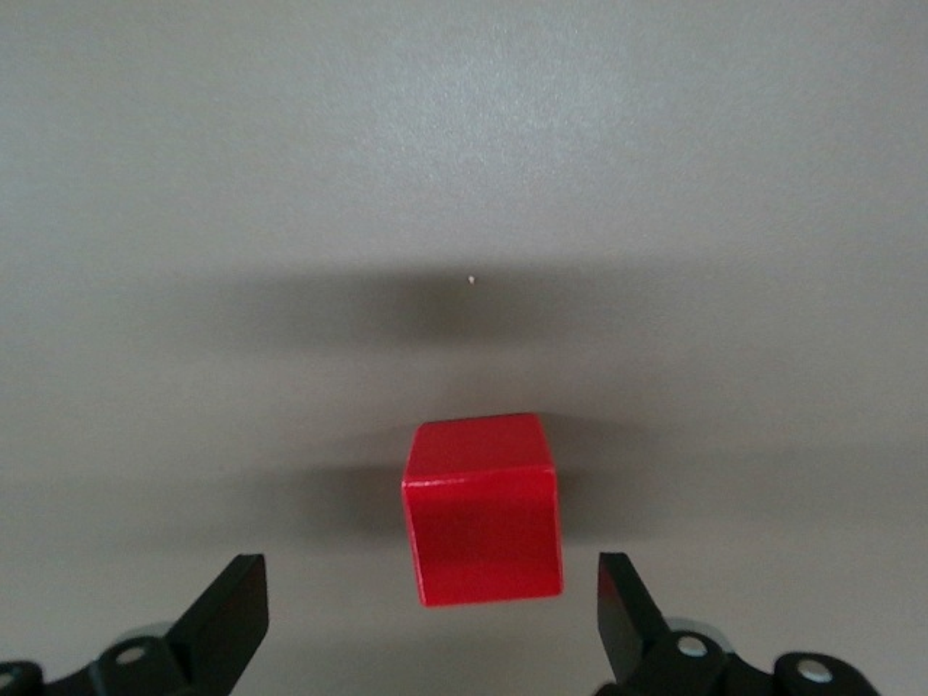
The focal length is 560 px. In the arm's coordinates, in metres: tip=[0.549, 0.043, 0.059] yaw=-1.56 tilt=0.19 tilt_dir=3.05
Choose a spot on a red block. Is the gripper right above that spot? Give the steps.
Red block: pixel (479, 479)
Spot straight below the gripper: (438, 523)
Error right in the image ≈ 0.014 m
Error up in the image ≈ 0.016 m
Image right, in the arm's axes = (cos(yaw), sin(yaw)) = (cos(-1.56), sin(-1.56)) = (0.011, -1.000)
Image up, in the arm's axes = (-sin(yaw), cos(yaw)) = (1.000, 0.011)
Move = error right · image right + error up · image up = 0.014 · (0.011, -1.000) + 0.016 · (1.000, 0.011) = (0.016, -0.014) m
Target = tip + move = (0.549, 0.043) + (0.016, -0.014) = (0.565, 0.029) m
Distance to move = √(0.016² + (-0.014)²) = 0.021 m
Lined up (within 0.02 m)? 0.021 ≥ 0.02, so no
